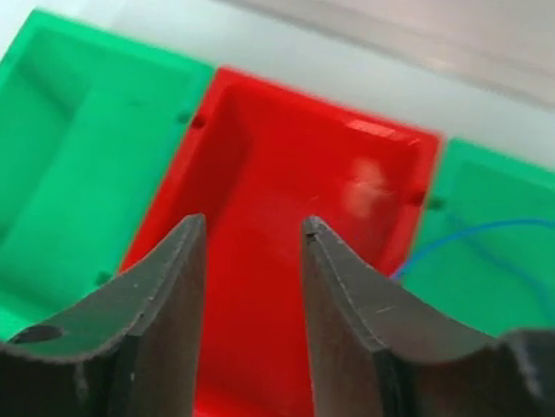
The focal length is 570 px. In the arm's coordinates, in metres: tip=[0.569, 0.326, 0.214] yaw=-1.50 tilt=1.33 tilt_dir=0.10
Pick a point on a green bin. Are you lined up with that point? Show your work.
Green bin: at (25, 215)
Spot straight below the gripper: (299, 334)
Gap right in the image: about -0.172 m
Gap up in the image: about 0.076 m
Image right, in the arm's axes = (cos(yaw), sin(yaw)) = (cos(-1.50), sin(-1.50)) = (0.071, -0.997)
Image up, in the arm's axes = (-sin(yaw), cos(yaw)) = (0.997, 0.071)
Move = gap right * image right + gap up * image up = -0.172 * (0.071, -0.997) + 0.076 * (0.997, 0.071) = (0.064, 0.177) m
New position = tip + move = (0.569, 0.326) + (0.064, 0.177) = (0.633, 0.503) m
Distance to move = sqrt(0.064^2 + 0.177^2) = 0.188 m
Lined up (within 0.02 m)? 0.188 >= 0.02, so no
